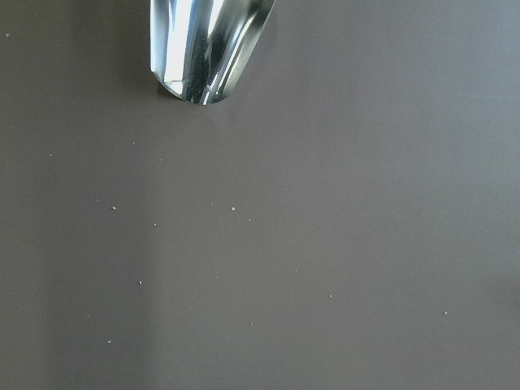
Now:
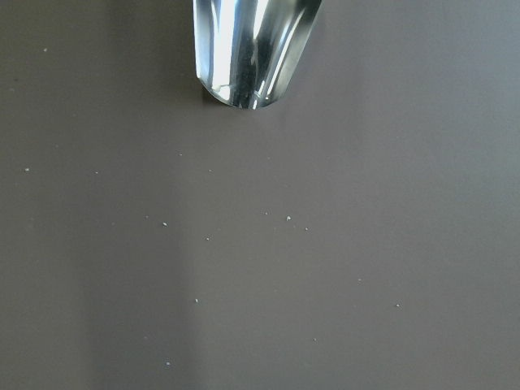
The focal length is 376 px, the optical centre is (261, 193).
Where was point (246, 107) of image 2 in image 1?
[198, 102]
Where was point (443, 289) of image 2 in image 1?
[373, 283]
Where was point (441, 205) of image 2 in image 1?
[375, 205]
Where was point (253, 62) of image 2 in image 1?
[206, 60]
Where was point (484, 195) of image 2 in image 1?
[415, 198]
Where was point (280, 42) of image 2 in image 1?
[233, 42]
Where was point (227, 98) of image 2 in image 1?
[180, 92]
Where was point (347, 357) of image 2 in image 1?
[281, 343]
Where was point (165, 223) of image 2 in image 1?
[114, 208]
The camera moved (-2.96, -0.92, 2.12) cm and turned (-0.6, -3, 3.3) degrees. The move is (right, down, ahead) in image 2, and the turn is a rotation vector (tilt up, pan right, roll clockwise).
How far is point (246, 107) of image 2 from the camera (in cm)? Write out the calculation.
In image 1: (198, 102)
Lens distortion: small
Corrected for the turn = (198, 102) rotated by (0.6, 3, -3.3) degrees = (213, 102)
Parallax in x = 213 - 246 = -33 px
Pixels from centre = 213 - 261 = -48 px
Depth = (focal length * move right - pixels from centre * move ahead) / parallax = (376 * (-2.96) - (-48) * 2.12) / (-33) = (-1112.96 - (-101.76)) / (-33) = -1011.2 / (-33) = 30.6 cm
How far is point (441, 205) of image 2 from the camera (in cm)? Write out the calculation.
In image 1: (375, 205)
Lens distortion: small
Corrected for the turn = (375, 205) rotated by (0.6, 3, -3.3) degrees = (397, 194)
Parallax in x = 397 - 441 = -44 px
Pixels from centre = 397 - 261 = 136 px
Depth = (focal length * move right - pixels from centre * move ahead) / parallax = (376 * (-2.96) - 136 * 2.12) / (-44) = (-1112.96 - 288.32) / (-44) = -1401.28 / (-44) = 31.8 cm
